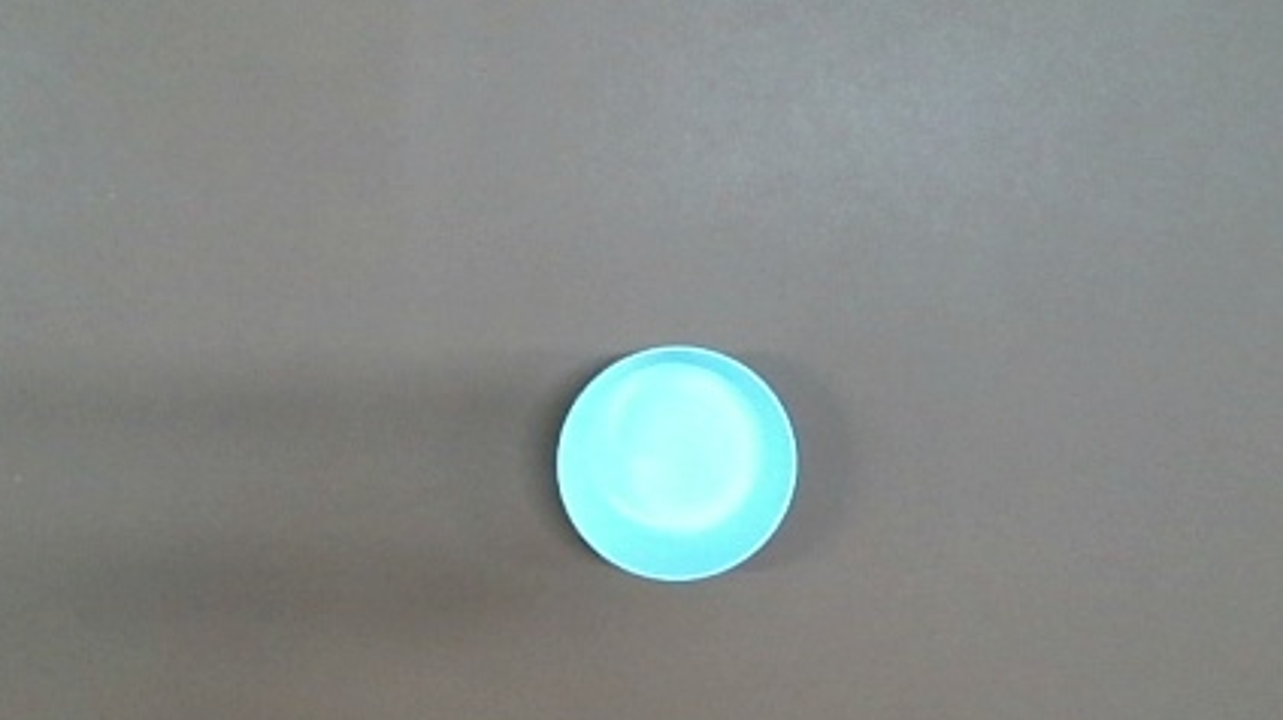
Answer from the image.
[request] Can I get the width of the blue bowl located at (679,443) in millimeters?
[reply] 123 millimetres
